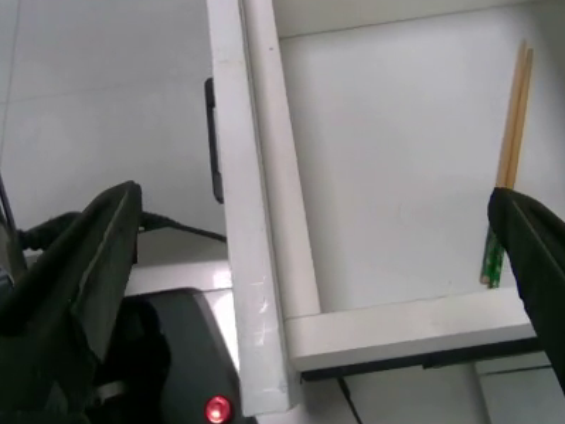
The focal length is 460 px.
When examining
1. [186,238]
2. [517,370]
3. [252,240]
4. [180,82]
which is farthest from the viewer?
[180,82]

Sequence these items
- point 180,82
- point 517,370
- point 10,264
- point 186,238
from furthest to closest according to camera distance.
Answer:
point 180,82
point 186,238
point 517,370
point 10,264

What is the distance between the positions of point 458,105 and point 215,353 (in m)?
0.350

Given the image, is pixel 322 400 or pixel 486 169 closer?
pixel 486 169

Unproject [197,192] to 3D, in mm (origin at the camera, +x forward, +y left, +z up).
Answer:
(821, 151, 36)

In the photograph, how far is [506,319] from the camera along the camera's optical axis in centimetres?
20.7

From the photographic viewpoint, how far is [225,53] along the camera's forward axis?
0.750ft

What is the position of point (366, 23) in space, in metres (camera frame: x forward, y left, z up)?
(0.436, -0.079, 0.179)

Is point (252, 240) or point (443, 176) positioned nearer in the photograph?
point (252, 240)

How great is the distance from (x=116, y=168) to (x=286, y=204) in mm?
699

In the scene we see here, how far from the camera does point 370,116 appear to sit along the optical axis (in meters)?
0.405

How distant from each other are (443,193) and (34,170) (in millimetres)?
805

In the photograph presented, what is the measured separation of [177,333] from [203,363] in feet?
0.152

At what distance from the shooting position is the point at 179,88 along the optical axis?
90.6 centimetres

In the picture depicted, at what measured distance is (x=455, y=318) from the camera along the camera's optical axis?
214 mm

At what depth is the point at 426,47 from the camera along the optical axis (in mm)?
423

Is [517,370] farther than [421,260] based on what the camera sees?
Yes

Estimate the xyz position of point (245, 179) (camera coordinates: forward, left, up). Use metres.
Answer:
(0.207, 0.017, 0.015)

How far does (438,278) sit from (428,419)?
399 mm

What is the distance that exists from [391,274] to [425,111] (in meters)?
0.149

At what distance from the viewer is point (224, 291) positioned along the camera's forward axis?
0.543 m

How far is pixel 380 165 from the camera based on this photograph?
38.6 centimetres

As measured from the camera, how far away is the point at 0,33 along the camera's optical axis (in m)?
1.037
